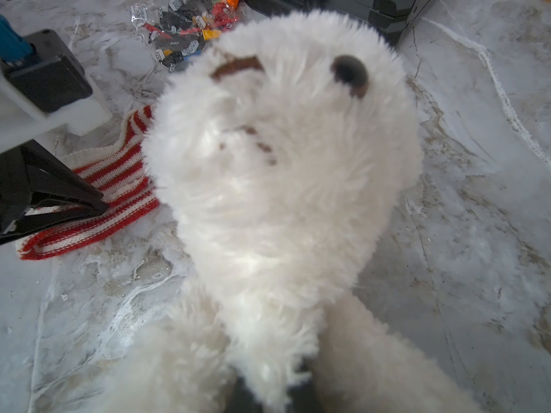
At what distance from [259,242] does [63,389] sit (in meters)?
0.256

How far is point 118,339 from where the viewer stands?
204 mm

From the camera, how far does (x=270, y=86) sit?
2.36 inches

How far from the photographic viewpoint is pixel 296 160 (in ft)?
0.197

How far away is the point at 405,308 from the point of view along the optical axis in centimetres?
19.4

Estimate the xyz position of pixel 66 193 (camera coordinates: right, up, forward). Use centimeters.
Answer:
(-16.9, 1.0, 18.6)

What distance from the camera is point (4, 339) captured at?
0.212 m

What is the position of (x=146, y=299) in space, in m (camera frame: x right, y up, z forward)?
(-0.118, -0.080, 0.213)

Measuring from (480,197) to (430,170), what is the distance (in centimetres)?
4.7

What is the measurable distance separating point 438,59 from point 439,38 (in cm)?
3.5

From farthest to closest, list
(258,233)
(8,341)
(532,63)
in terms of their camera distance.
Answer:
(532,63), (8,341), (258,233)

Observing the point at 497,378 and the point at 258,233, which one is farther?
the point at 497,378

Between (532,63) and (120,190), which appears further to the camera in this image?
(532,63)

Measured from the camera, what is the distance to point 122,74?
31.4 cm

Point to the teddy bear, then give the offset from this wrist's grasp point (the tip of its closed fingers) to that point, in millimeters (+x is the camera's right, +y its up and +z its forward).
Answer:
(281, 186), offset (3, 54, -35)

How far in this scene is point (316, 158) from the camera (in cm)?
6.1

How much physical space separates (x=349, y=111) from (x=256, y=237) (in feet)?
0.137

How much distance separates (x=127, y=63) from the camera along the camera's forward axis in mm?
320
